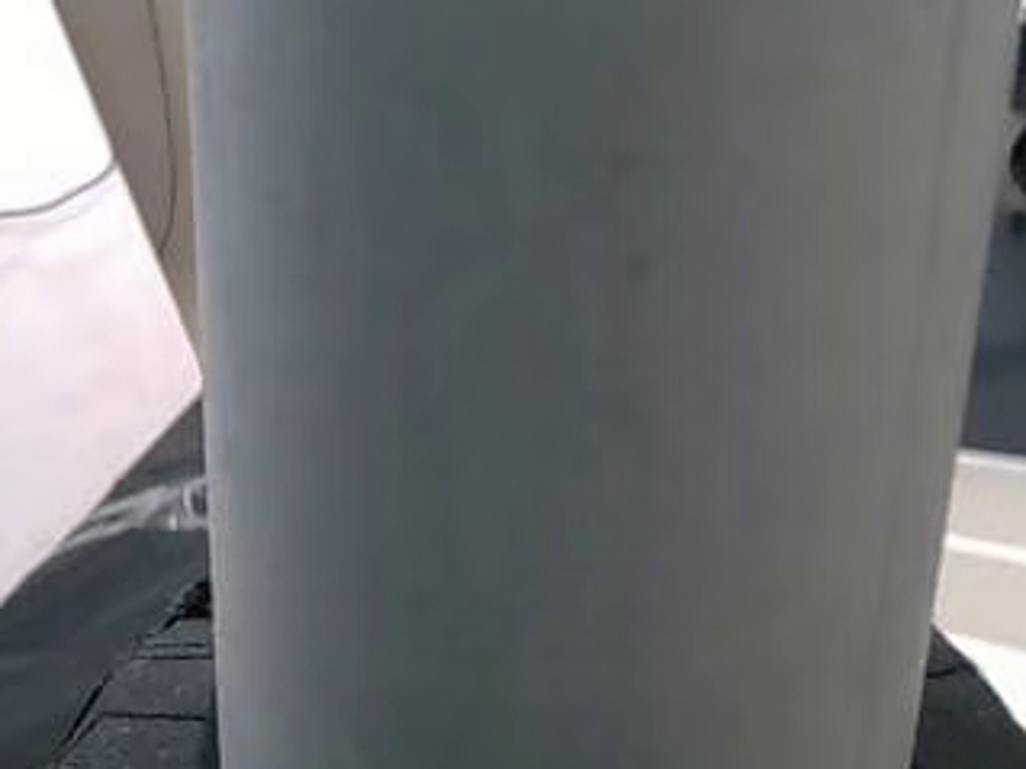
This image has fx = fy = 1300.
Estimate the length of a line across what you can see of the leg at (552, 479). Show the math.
Physical span ≈ 3.5 cm
Edges: (210, 479), (950, 479)
Span in the image = 950 − 210 = 740 px
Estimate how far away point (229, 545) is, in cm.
6.3
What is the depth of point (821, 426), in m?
0.055
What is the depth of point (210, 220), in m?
0.062
